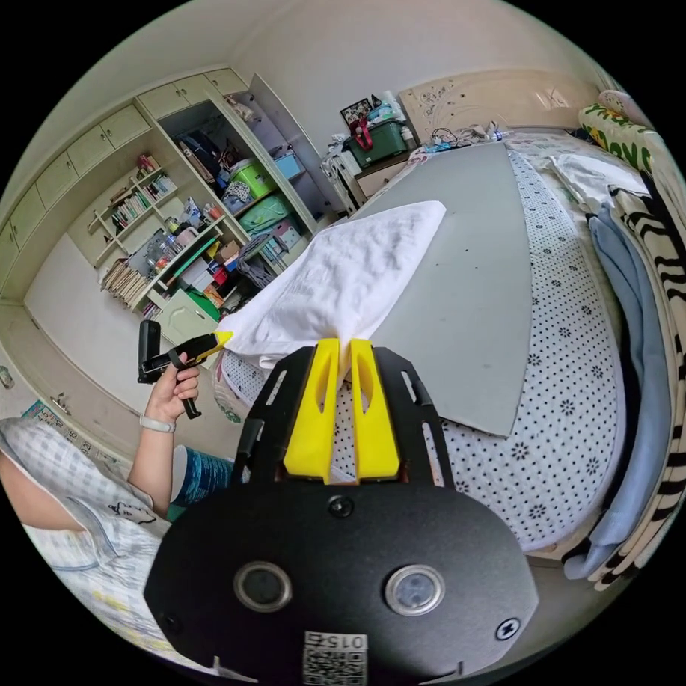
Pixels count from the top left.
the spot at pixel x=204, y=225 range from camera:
175.9 cm
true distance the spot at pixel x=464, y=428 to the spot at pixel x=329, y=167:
243.2 cm
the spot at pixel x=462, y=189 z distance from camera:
43.8 cm
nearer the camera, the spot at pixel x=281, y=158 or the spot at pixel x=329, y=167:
the spot at pixel x=329, y=167
